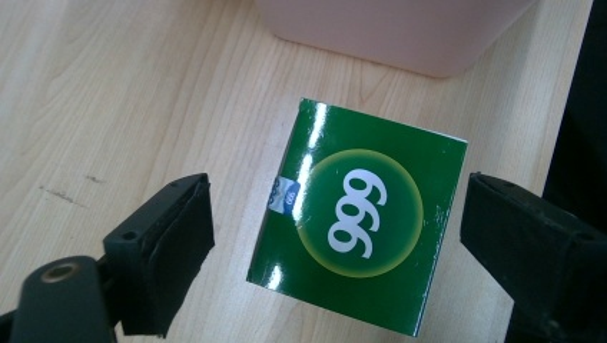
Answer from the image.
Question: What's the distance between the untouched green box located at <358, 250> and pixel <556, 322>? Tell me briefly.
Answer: Around 7.1 cm, point to point.

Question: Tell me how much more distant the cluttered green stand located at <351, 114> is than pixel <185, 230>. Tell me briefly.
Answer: There isn't a cluttered green stand in this view.

